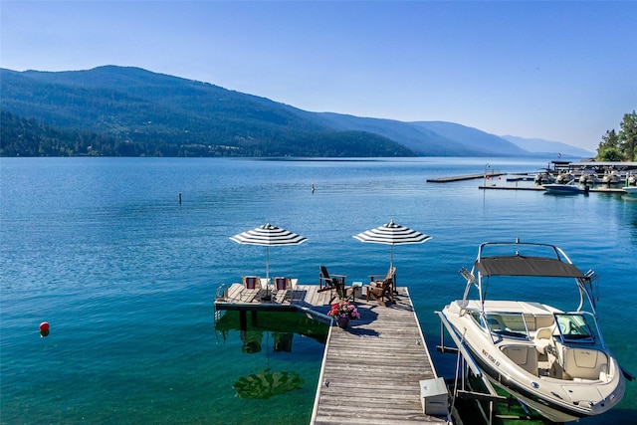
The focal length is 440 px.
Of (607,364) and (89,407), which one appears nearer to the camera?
(607,364)

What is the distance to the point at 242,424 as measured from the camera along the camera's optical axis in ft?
40.5

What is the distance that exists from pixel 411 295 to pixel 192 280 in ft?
40.9

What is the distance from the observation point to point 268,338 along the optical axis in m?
18.5

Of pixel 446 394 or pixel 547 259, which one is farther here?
pixel 547 259

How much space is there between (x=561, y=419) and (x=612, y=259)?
2589 cm

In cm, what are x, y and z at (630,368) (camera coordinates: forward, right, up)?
(1545, 1094, -548)

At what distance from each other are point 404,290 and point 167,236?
25481 mm

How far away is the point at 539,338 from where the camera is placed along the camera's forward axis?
13125 mm

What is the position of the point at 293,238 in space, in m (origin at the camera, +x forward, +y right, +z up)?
(19.23, -1.11, -1.13)

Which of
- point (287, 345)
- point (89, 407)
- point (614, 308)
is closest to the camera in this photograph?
point (89, 407)

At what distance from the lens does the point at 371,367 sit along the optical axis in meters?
12.7

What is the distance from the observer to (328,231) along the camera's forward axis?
4153cm

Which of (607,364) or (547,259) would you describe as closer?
(607,364)

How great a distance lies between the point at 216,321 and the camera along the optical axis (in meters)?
19.4

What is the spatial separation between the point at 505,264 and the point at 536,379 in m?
4.26

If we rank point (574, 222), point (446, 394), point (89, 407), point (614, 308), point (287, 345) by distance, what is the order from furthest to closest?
point (574, 222) > point (614, 308) > point (287, 345) > point (89, 407) > point (446, 394)

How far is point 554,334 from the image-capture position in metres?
12.1

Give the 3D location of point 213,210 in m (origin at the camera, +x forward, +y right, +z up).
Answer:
(56.09, -13.37, 0.25)

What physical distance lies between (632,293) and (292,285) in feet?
60.6

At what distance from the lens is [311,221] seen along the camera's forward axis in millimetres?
47500

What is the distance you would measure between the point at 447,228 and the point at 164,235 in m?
26.6

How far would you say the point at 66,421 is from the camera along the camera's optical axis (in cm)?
1251
